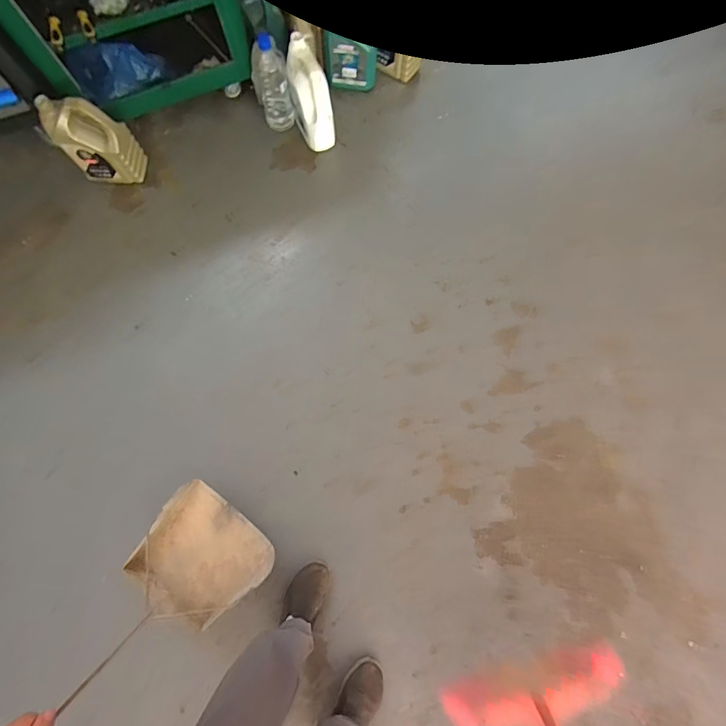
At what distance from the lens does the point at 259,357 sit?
1263 millimetres

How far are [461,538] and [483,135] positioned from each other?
144.6cm

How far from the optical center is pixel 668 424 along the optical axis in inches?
50.83

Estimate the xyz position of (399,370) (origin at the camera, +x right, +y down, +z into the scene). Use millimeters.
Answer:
(118, 26, 1248)

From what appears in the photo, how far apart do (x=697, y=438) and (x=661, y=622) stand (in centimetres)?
57.5

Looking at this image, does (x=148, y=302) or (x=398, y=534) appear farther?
(x=148, y=302)

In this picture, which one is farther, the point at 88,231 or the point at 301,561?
the point at 88,231

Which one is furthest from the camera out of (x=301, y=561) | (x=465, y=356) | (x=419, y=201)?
(x=419, y=201)

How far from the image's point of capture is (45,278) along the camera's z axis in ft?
4.310

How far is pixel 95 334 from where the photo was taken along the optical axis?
1.285 metres

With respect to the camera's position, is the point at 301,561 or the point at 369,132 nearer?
the point at 301,561

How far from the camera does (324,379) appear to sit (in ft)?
4.040

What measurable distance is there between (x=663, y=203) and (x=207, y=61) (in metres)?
1.765

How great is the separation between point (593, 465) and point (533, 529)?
0.271m

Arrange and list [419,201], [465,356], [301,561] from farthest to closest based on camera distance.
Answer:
1. [419,201]
2. [465,356]
3. [301,561]

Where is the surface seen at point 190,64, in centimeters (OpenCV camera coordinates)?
(-60.5, -104.7, 135.6)

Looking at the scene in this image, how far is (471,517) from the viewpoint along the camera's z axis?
1.153 metres

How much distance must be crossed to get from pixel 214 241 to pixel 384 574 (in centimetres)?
121.9

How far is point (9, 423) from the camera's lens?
4.248 feet

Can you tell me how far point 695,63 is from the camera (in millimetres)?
1501

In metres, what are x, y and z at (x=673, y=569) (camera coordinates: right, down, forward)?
(0.910, 0.606, 1.132)

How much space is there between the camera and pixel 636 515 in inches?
46.03

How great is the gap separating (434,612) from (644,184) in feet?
5.505
